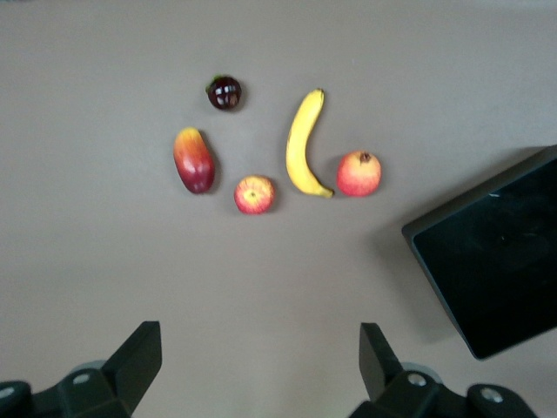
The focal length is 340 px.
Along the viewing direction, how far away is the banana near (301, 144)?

around 23.3 inches

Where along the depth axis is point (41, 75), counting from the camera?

around 26.1 inches

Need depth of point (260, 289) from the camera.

around 26.6 inches

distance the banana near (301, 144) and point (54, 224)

around 21.4 inches

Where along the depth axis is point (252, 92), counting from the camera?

around 24.7 inches

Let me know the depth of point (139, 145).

around 26.1 inches

